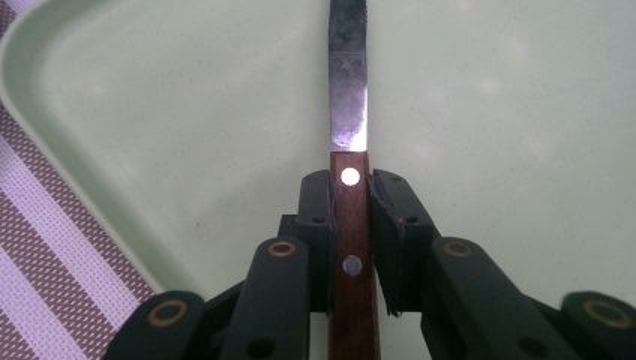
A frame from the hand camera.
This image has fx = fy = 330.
The depth of the wooden handle at pixel <350, 248> is 0.089 meters.
Comparing how far pixel <458, 231> and the steel blade at pixel <347, 71> are from the camera, the farther is pixel <458, 231>.
The distance from the camera to pixel <561, 119> comes out to 0.143 meters.
Pixel <483, 233> is at a depth of 0.128 meters.
Comparing pixel <338, 21> with pixel <279, 129>, the object at greater depth is pixel <279, 129>.
